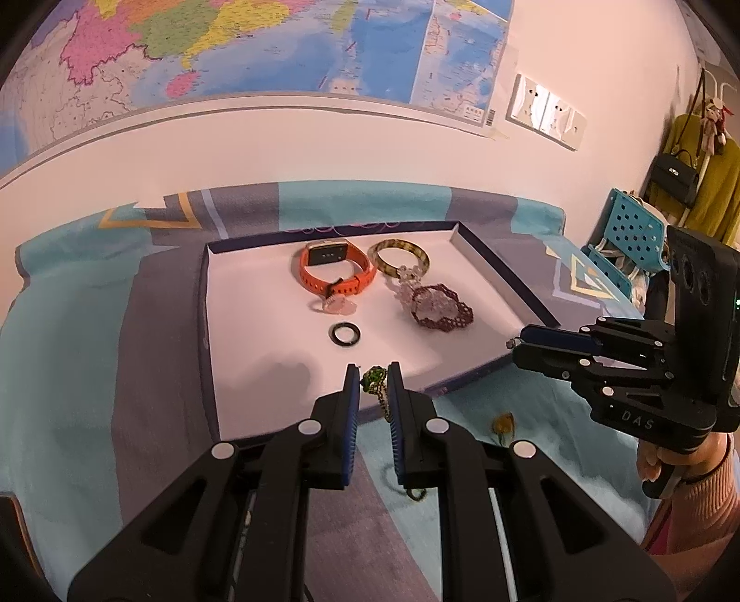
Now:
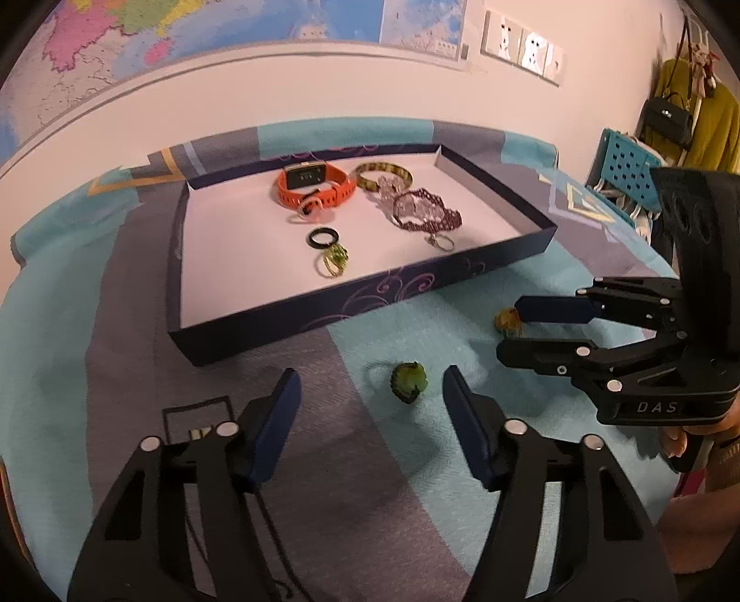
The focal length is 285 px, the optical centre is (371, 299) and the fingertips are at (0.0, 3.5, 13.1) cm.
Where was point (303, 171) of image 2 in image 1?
[326, 249]
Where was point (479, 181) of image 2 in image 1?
[490, 266]
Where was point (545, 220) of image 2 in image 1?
[548, 314]
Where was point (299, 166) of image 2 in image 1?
[322, 244]
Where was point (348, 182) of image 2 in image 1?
[370, 269]
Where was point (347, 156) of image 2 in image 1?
[369, 232]
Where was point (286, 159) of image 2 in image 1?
[309, 232]
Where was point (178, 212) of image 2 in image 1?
[200, 283]
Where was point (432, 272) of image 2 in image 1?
[446, 386]
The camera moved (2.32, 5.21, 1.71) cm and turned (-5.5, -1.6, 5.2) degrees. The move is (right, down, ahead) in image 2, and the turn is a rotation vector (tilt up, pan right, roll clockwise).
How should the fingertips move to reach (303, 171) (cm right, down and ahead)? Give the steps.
In image 1: (326, 249)
Lens distortion: too large to triangulate
Depth ≈ 24.6 cm
Right of the camera ≈ -6.4 cm
Down from the camera ≈ -12.1 cm
Offset = (right, down, depth) − fingertips = (-6.4, -12.1, 24.6) − (0.0, 3.5, 13.1) = (-6.4, -15.6, 11.5) cm
Between the fingers? no
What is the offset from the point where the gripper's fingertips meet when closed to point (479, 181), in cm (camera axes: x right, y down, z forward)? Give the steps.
In image 1: (490, 266)
Lens distortion: too large to triangulate
Depth ≈ 28.2 cm
Right of the camera ≈ 12.0 cm
Down from the camera ≈ -13.1 cm
Offset = (right, down, depth) − fingertips = (12.0, -13.1, 28.2) − (0.0, 3.5, 13.1) = (12.0, -16.6, 15.1) cm
Between the fingers? no
